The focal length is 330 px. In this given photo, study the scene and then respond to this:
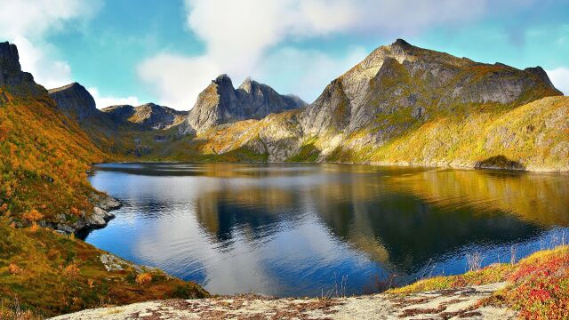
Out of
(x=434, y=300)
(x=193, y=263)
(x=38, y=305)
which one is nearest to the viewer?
(x=434, y=300)

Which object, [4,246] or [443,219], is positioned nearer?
[4,246]

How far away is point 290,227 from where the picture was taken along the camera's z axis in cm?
6744

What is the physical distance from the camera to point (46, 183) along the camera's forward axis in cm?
6112

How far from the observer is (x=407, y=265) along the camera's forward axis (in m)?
45.2

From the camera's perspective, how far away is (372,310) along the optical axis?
16.4 m

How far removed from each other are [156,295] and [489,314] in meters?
27.4

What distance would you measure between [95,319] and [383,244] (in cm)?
4469

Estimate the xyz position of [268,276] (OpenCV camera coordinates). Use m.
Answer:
(-2.11, 14.90, 42.97)

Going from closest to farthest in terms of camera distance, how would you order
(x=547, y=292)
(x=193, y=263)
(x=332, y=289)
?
(x=547, y=292) → (x=332, y=289) → (x=193, y=263)

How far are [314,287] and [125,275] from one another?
68.2 feet

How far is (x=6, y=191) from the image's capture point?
4862cm

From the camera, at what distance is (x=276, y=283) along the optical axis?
133ft

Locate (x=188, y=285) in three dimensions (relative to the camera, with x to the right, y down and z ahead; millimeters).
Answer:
(-9845, 12839, 34156)

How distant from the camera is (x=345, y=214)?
77125mm

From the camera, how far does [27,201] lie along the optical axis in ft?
169

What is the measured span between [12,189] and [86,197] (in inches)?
1055

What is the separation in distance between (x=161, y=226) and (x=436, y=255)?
5199 centimetres

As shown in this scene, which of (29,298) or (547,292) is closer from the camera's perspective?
(547,292)

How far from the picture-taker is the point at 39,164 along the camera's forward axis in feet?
210

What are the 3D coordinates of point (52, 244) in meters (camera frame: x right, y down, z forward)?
(-25.07, 9.06, 36.09)

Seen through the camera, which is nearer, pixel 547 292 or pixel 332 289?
pixel 547 292

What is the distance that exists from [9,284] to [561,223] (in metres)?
79.6
